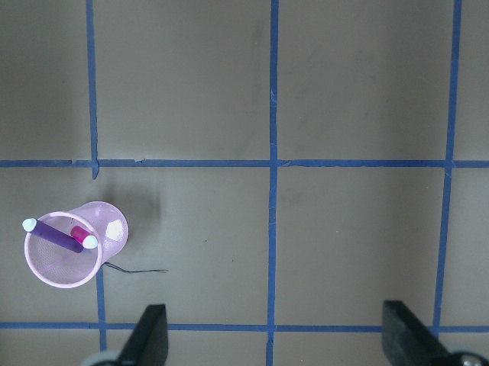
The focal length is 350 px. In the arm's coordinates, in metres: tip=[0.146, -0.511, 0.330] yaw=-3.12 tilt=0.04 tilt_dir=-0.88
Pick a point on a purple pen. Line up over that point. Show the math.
Purple pen: at (34, 226)
Spot straight below the gripper: (262, 210)
Gap right in the picture ~ -0.238 m
Gap up in the picture ~ 0.004 m
Picture right, in the arm's axes = (cos(yaw), sin(yaw)) = (cos(-3.12), sin(-3.12)) = (-1.000, -0.022)
Picture up, in the arm's axes = (-sin(yaw), cos(yaw)) = (0.022, -1.000)
Move = gap right * picture right + gap up * picture up = -0.238 * (-1.000, -0.022) + 0.004 * (0.022, -1.000) = (0.238, 0.001) m
Goal = tip + move = (0.146, -0.511) + (0.238, 0.001) = (0.384, -0.510) m
Length of the move = sqrt(0.238**2 + 0.001**2) = 0.238 m
Lined up before moving (within 0.02 m)? 0.238 >= 0.02, so no
